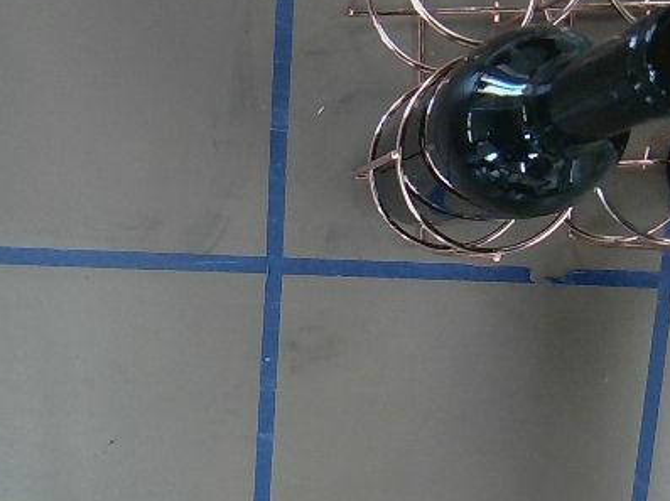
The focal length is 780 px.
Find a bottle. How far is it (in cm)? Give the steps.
Pixel: (530, 122)
Endpoints: (524, 28), (620, 152)
Size in pixels = √((620 - 524)² + (152 - 28)²) = 157 px
Physical size ≈ 5.8 cm
Distance from the camera = focal length × physical size / size in pixels = 780 × 5.8 / 157 = 28.8 cm
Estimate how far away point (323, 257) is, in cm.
45.9
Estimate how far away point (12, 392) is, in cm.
46.3
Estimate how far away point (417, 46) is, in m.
0.443
